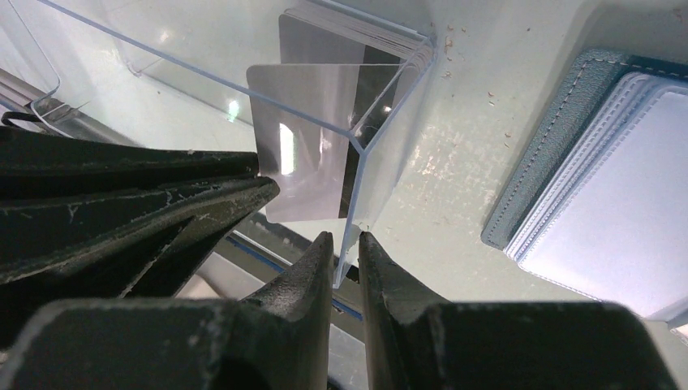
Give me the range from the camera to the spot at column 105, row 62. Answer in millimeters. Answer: 245 mm from the camera.
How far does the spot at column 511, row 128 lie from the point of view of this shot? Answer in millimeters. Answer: Looks like 132 mm.
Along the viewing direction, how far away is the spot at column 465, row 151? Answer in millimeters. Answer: I'd estimate 149 mm.
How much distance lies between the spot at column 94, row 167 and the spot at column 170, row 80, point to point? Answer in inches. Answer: Just about 5.7 in.
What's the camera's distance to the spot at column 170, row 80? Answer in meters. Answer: Looks like 0.221 m.
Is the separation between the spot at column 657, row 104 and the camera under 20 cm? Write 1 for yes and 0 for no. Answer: 1
